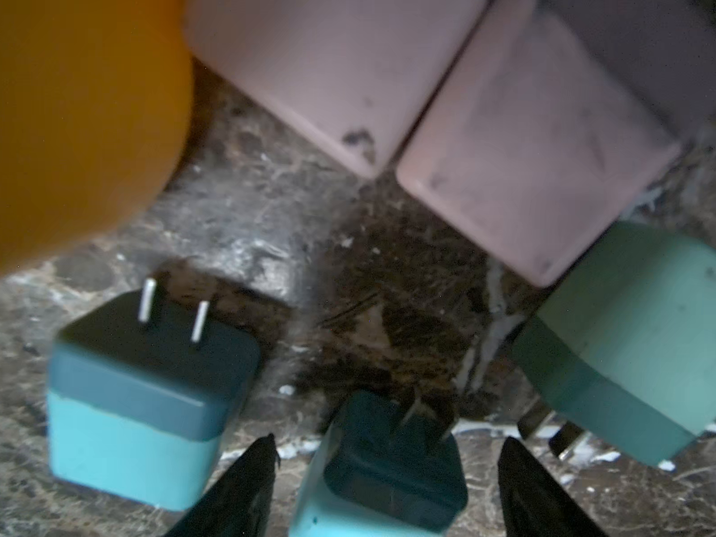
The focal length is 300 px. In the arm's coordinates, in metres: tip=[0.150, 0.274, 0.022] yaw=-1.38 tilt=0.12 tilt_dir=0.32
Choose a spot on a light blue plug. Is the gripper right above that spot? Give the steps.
Light blue plug: pixel (378, 475)
Where the gripper would land: (386, 444)
Error right in the image ~ -0.002 m
Error up in the image ~ 0.004 m
Image right, in the arm's axes = (cos(yaw), sin(yaw)) = (cos(-1.38), sin(-1.38)) = (0.190, -0.982)
Image up, in the arm's axes = (-sin(yaw), cos(yaw)) = (0.982, 0.190)
Move = error right * image right + error up * image up = -0.002 * (0.190, -0.982) + 0.004 * (0.982, 0.190) = (0.004, 0.003) m
New position = tip + move = (0.150, 0.274) + (0.004, 0.003) = (0.154, 0.277) m
Length of the move = sqrt(0.004**2 + 0.003**2) = 0.005 m
Lined up (within 0.02 m)? 0.005 < 0.02, so yes
